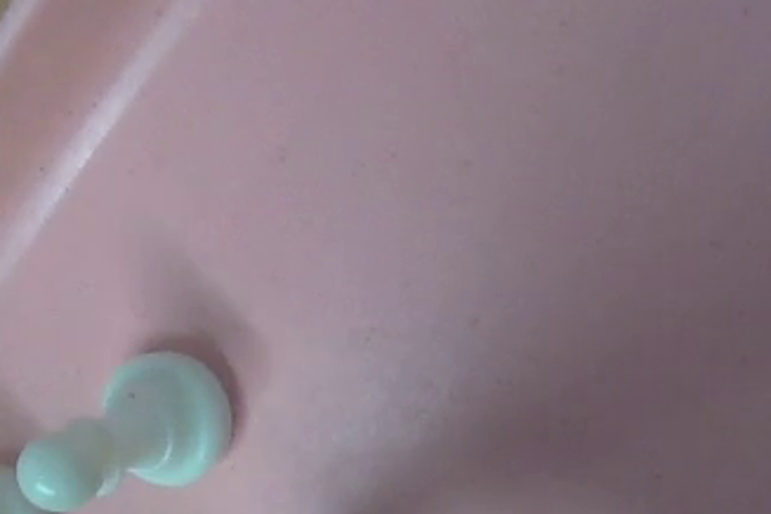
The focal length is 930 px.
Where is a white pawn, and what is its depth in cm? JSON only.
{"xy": [161, 430], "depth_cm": 10.1}
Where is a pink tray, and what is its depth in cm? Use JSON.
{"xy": [663, 199], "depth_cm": 8.6}
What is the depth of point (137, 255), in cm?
10.6
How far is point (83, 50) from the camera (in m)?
0.097
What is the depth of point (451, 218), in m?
0.093
